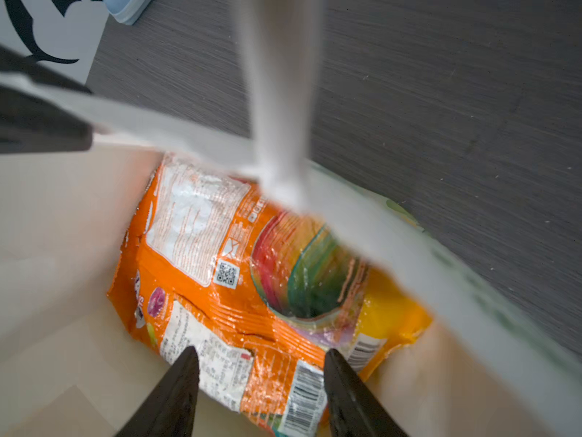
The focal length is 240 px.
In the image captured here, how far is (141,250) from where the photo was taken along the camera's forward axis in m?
0.156

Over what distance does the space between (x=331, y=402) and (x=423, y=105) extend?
0.286m

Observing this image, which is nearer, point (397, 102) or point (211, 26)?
point (397, 102)

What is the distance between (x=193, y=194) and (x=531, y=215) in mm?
300

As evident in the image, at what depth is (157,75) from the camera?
374 millimetres

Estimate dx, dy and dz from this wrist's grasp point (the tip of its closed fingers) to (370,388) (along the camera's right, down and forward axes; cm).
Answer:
(6.7, 6.0, 8.6)

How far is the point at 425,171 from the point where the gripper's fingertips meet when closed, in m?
0.256

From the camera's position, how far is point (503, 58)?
263 mm

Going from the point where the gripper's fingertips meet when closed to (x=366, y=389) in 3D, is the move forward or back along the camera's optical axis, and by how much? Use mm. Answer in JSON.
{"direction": "back", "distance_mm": 21}

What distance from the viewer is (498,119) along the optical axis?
0.859 feet

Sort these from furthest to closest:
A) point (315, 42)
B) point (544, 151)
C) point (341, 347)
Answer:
point (315, 42) > point (544, 151) > point (341, 347)

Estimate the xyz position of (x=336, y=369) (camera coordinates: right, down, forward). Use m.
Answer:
(0.014, 0.045, 0.081)

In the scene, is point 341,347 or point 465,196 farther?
point 465,196

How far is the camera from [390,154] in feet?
0.934

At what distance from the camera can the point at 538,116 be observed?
0.835 ft

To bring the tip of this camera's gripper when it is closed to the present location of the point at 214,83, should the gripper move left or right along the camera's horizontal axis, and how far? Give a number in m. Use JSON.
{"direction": "left", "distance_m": 0.100}

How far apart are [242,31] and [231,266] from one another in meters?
0.339

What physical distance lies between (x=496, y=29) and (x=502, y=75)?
0.043 m

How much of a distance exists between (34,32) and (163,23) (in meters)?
0.244

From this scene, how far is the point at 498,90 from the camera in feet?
0.863

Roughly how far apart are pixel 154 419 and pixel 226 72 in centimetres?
37.8

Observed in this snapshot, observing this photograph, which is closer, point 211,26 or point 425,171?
point 425,171

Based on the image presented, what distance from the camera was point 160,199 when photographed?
0.154 metres

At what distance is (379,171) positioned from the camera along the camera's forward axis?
28.7cm

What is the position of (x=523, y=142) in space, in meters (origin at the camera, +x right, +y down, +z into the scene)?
(0.214, -0.066, 0.256)

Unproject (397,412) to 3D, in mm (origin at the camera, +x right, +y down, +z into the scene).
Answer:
(59, 102, 145)

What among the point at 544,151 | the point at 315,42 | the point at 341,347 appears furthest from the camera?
the point at 315,42
